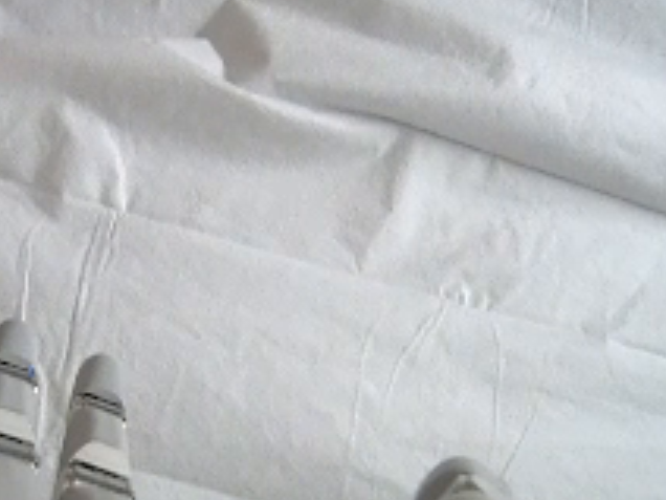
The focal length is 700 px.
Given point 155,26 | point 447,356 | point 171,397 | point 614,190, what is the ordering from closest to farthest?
point 171,397
point 155,26
point 447,356
point 614,190

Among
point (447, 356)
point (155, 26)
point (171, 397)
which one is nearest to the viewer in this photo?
point (171, 397)

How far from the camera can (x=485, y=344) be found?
0.653 m

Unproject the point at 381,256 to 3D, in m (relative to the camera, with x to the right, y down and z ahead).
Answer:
(0.035, 0.008, 0.634)

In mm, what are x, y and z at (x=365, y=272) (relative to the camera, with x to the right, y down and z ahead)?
(22, 19, 625)

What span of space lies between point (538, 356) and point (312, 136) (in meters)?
0.265

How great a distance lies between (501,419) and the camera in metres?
0.645

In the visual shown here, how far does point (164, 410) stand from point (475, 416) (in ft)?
0.888

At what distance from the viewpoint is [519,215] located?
0.692m

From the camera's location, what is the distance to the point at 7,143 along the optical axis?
1.658 feet

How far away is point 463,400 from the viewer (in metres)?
0.632

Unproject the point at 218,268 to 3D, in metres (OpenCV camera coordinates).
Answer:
(-0.093, 0.014, 0.562)

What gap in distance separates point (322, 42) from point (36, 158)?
243 millimetres

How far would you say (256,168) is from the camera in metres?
0.594

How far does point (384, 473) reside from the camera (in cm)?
58.8

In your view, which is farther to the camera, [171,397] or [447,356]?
[447,356]

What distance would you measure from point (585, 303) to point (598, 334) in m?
0.028

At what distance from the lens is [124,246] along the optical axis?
1.742ft

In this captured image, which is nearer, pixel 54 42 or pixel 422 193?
pixel 54 42

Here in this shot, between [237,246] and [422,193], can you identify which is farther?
[422,193]

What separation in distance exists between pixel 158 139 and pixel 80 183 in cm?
7.1

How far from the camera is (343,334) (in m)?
0.597

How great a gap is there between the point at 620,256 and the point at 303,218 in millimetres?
295
